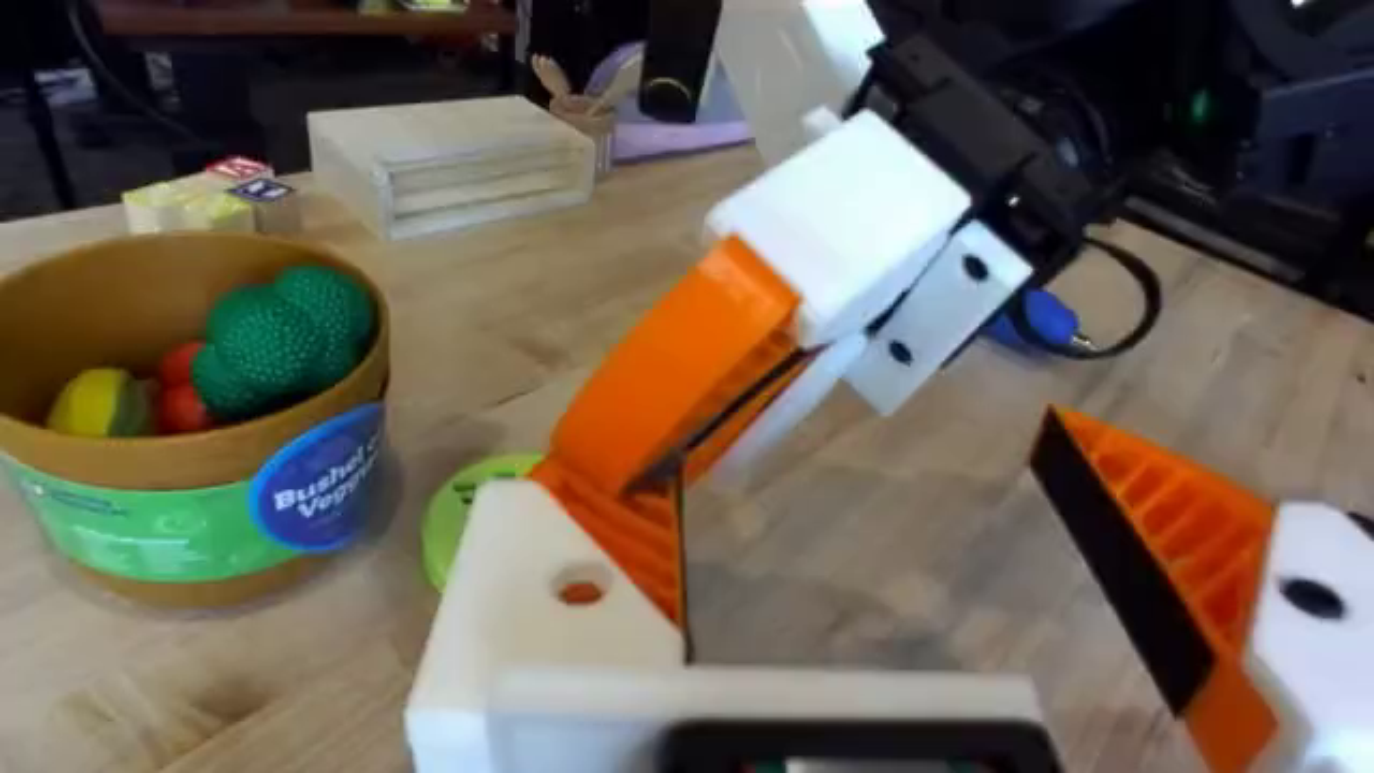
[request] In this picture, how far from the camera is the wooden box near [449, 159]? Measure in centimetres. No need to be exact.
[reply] The wooden box near [449, 159] sits 57cm from the camera.
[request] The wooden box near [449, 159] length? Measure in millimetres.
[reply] Tip to tip, the wooden box near [449, 159] measures about 209mm.
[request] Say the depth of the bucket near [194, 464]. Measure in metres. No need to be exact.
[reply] Looking through the camera, the bucket near [194, 464] is about 0.25m away.
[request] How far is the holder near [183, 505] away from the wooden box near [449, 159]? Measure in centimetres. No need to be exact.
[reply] distance from the holder near [183, 505] to the wooden box near [449, 159] is roughly 38cm
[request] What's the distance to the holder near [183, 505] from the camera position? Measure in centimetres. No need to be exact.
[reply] In camera coordinates, the holder near [183, 505] has a depth of 26cm.
